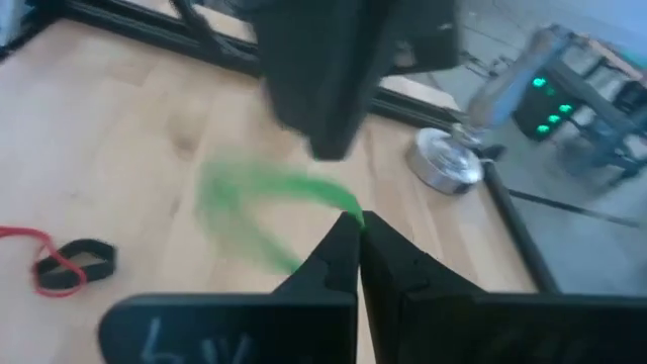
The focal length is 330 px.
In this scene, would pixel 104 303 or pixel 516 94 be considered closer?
pixel 104 303

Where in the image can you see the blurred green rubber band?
(269, 206)

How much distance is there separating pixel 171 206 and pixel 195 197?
0.088ft

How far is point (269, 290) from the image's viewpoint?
12.37 inches

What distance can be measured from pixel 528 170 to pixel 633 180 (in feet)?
3.843

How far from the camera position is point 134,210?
31.8cm

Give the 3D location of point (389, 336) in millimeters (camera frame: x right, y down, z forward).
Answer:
(14, 33, 69)

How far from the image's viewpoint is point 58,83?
388 mm

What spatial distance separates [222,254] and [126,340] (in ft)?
0.987

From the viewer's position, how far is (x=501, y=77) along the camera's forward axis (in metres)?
0.444

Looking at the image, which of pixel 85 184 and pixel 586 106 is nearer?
pixel 85 184

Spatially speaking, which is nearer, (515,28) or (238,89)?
(238,89)

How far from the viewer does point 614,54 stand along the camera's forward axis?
257.9cm

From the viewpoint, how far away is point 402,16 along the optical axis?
10.9 centimetres

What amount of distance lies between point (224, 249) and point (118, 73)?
29.6 cm

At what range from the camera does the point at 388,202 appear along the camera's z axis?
0.463 meters

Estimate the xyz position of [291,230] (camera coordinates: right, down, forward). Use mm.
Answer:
(-36, 56, 371)

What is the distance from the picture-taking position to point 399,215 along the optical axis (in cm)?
45.2
